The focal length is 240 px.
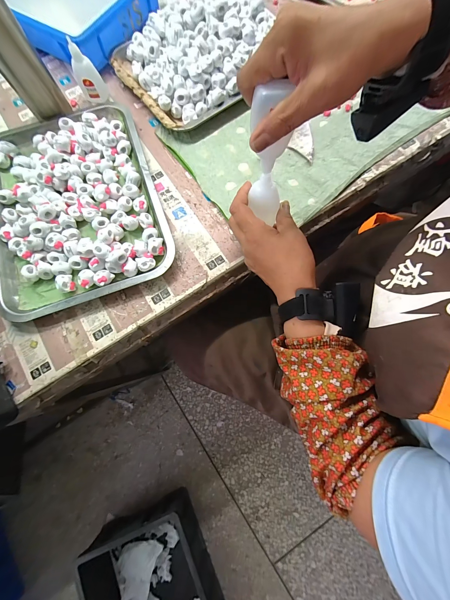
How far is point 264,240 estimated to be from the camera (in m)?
0.282

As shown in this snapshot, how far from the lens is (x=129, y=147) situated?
1.338 ft

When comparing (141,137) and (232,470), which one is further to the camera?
(232,470)

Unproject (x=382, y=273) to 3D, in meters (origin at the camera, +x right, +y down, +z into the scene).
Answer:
(0.162, -0.028, 0.248)

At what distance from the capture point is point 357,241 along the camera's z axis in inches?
14.45

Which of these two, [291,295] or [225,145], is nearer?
[291,295]

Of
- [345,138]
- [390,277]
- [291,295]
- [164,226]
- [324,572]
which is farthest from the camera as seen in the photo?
[324,572]

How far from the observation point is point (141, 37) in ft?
1.437

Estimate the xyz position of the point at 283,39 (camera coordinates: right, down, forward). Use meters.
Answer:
(0.045, -0.201, 0.185)

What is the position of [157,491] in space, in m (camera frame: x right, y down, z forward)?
(-0.266, 0.755, 0.947)

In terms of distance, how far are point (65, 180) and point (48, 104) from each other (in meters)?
0.152

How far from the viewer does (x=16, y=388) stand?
32.9 cm

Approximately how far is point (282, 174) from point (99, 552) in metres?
1.184

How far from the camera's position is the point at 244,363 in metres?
0.413

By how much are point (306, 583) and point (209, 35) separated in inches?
62.49

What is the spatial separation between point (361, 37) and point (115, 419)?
47.73 inches

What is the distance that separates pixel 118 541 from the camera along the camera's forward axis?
0.774m

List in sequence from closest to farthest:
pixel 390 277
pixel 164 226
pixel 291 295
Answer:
pixel 390 277 → pixel 291 295 → pixel 164 226

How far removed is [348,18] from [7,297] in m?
0.479

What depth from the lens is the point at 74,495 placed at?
956 mm

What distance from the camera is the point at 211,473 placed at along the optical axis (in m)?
0.956

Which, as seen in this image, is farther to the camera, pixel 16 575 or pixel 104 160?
pixel 16 575

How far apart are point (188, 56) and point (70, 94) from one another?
24.1 centimetres
